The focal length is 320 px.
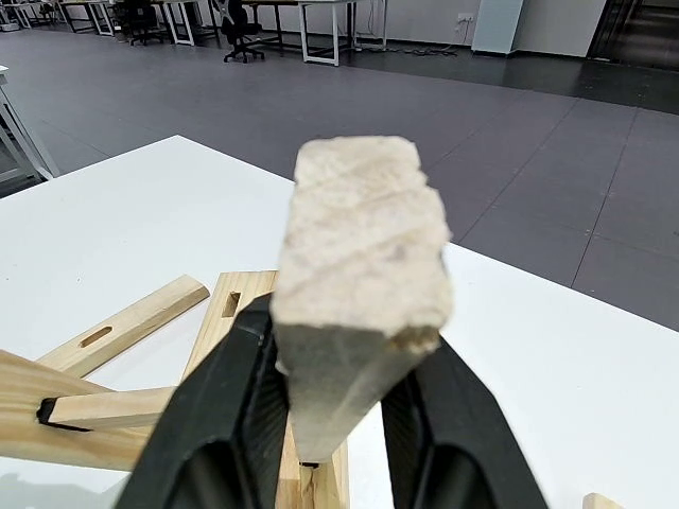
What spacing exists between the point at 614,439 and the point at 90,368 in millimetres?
444

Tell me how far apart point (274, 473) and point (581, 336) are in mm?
347

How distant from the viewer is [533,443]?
247 millimetres

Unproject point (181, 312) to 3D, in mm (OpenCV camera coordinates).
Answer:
(-165, 41, 342)

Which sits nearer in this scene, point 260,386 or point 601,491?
point 260,386

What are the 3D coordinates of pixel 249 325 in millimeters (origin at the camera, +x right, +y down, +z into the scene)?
(-18, 11, 67)

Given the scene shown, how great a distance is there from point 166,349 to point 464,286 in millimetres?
321

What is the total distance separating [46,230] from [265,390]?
588 millimetres

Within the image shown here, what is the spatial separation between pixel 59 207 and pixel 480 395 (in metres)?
0.666

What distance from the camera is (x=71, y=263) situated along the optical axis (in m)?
0.416

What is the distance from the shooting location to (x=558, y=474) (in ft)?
0.758

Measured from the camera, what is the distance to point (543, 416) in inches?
10.29

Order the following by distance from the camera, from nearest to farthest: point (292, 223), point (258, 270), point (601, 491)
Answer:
1. point (292, 223)
2. point (601, 491)
3. point (258, 270)

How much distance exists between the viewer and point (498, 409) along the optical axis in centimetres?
6.1

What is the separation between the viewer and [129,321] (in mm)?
317

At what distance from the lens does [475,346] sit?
0.310 m

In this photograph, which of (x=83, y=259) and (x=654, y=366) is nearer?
(x=654, y=366)

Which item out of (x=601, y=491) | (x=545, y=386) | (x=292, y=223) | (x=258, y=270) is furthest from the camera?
(x=258, y=270)

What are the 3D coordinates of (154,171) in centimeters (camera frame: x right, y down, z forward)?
(-33.9, -18.9, 59.7)

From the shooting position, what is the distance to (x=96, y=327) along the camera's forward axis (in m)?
0.314

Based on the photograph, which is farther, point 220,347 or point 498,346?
point 498,346

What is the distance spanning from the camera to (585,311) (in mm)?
335

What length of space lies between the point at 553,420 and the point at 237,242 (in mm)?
394
